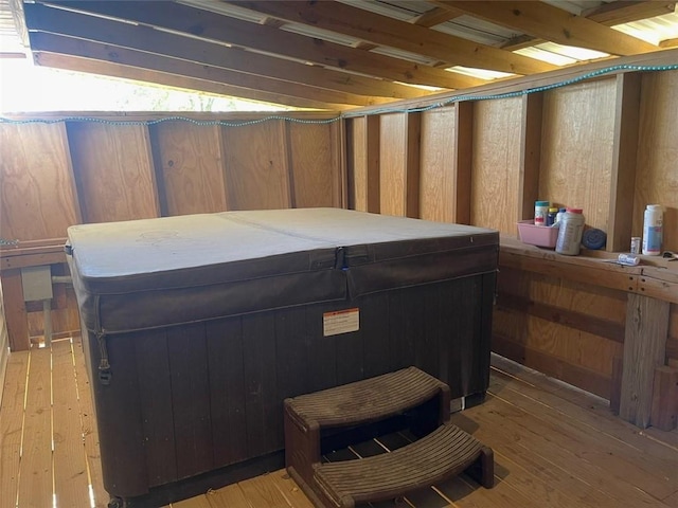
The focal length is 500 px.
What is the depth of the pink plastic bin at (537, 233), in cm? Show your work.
Edge pixels: (517, 229), (557, 239)
True size ≈ 23.4 cm
Size in the image = √((557 − 517)² + (239 − 229)²) = 41 px
Distance = focal length × true size / size in the image = 500 × 23.4 / 41 = 285.4 cm
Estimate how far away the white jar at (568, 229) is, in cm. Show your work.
Edge pixels: (572, 207), (568, 255)
True size ≈ 25.5 cm
Size in the image = √((572 − 568)² + (255 − 207)²) = 48 px
Distance = focal length × true size / size in the image = 500 × 25.5 / 48 = 265.6 cm
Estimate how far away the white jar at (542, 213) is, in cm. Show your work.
Edge pixels: (542, 200), (540, 225)
True size ≈ 14.4 cm
Size in the image = √((542 − 540)² + (225 − 200)²) = 25 px
Distance = focal length × true size / size in the image = 500 × 14.4 / 25 = 288.0 cm
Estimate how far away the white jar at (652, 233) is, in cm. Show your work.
Edge pixels: (654, 204), (651, 255)
True size ≈ 24.6 cm
Size in the image = √((654 − 651)² + (255 − 204)²) = 51 px
Distance = focal length × true size / size in the image = 500 × 24.6 / 51 = 241.2 cm
